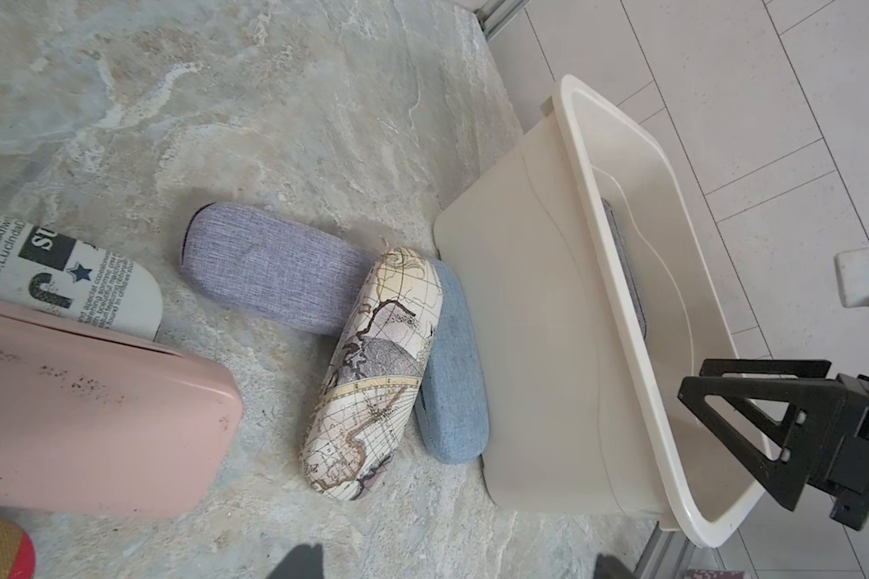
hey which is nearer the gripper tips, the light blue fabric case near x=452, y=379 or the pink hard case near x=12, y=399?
the pink hard case
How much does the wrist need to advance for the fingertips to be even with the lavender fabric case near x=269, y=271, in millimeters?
about 195 millimeters
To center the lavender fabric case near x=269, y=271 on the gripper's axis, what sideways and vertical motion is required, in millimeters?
117 millimeters left, 26 millimeters down
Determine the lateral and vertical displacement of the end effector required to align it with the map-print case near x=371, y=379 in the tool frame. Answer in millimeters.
57 millimeters left, 86 millimeters down
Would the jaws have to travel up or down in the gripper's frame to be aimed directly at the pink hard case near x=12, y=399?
down
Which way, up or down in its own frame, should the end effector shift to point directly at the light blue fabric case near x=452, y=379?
down
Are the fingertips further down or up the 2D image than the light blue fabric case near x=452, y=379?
down
